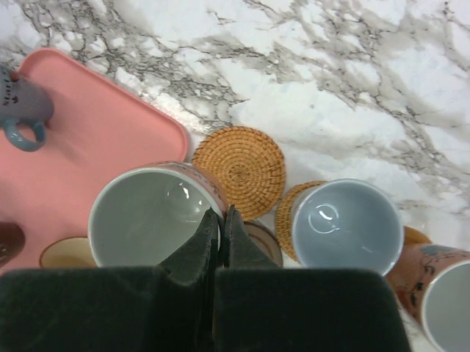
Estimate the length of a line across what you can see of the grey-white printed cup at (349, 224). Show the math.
Actual size ≈ 8.7 cm
Edge pixels: (290, 219), (403, 230)
Size in the image = √((403 - 290)² + (230 - 219)²) = 114 px
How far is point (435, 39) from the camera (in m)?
0.31
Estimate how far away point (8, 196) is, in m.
0.34
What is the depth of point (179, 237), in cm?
19.8
